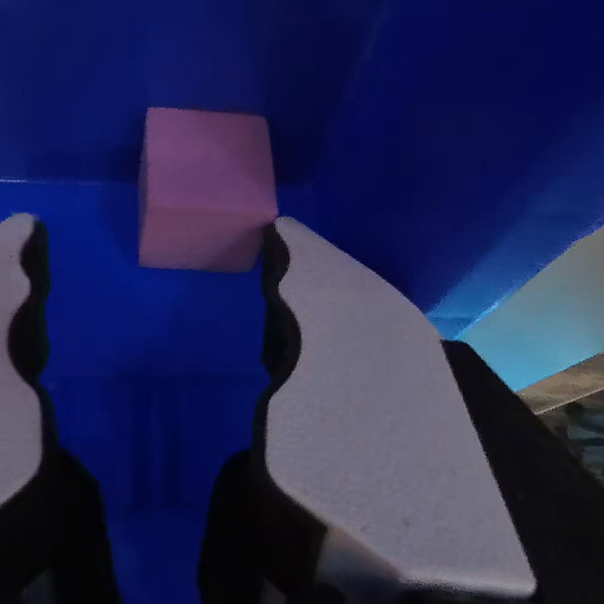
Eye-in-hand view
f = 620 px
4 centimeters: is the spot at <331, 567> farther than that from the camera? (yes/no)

Yes.

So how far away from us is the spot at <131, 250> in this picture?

Estimated at 14 centimeters.

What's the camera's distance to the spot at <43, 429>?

Estimated at 7 centimeters.

